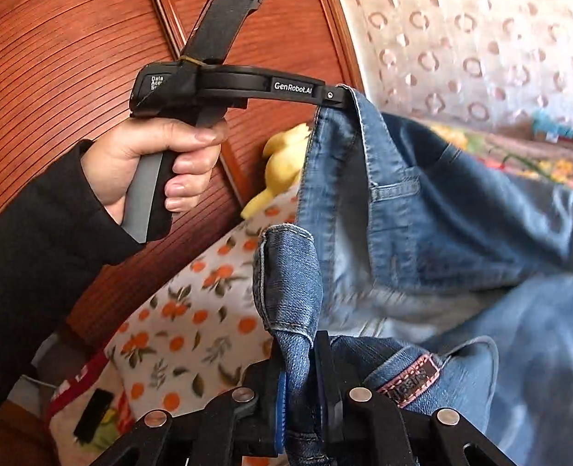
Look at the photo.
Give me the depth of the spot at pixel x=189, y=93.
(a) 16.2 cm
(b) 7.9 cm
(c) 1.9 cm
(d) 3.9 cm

a

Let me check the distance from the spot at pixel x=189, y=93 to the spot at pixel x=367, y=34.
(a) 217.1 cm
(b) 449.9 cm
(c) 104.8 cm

a

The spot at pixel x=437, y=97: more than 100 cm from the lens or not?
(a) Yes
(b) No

a

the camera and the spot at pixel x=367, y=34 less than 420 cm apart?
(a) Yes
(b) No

a

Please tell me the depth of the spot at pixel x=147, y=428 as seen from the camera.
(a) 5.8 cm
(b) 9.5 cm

a

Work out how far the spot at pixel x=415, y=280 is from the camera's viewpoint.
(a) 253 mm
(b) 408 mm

a

